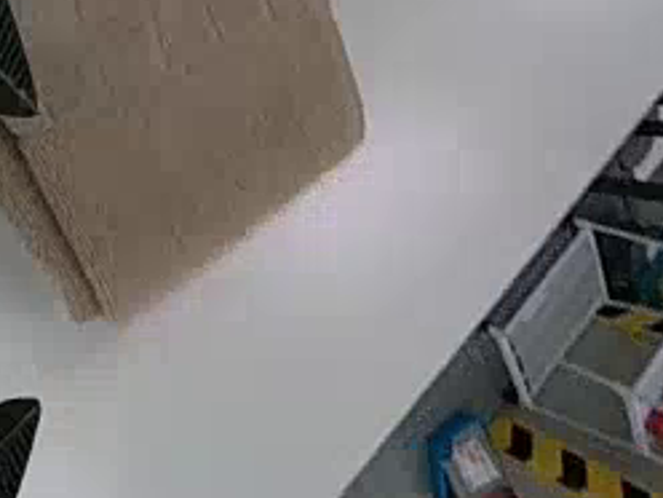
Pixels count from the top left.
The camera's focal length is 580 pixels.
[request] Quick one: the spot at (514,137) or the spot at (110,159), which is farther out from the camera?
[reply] The spot at (514,137).
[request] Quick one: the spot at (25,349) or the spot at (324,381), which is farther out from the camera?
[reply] The spot at (324,381).
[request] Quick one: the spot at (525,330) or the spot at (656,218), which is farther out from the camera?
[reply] The spot at (656,218).
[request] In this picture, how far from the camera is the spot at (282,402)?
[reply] ~36.9 centimeters.
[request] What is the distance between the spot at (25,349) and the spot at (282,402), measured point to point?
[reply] ~16.6 centimeters.
